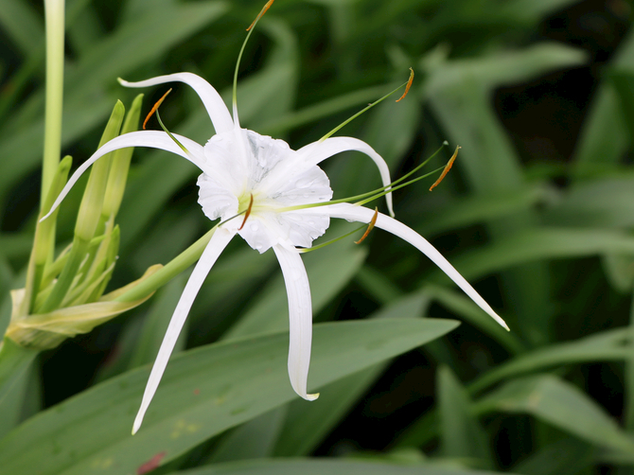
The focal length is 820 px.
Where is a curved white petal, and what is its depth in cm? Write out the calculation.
Location: (181, 317)
Opposite edges: (132, 431), (221, 228)
Size in the image = sqrt((221 - 132)**2 + (431 - 228)**2) = 222 px
Physical size ~ 7.5 cm
Depth = focal length * physical size / size in the image = 820 * 7.5 / 222 = 27.7 cm
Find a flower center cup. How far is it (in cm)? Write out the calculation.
Location: (267, 188)
Opposite edges: (203, 149), (325, 231)
Size in the image = sqrt((325 - 203)**2 + (231 - 149)**2) = 147 px
Physical size ~ 5.6 cm
Depth = focal length * physical size / size in the image = 820 * 5.6 / 147 = 31.2 cm
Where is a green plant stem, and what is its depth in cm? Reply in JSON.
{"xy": [53, 77], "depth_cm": 33.8}
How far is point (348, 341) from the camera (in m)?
0.448
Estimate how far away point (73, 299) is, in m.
0.342
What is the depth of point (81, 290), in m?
0.342
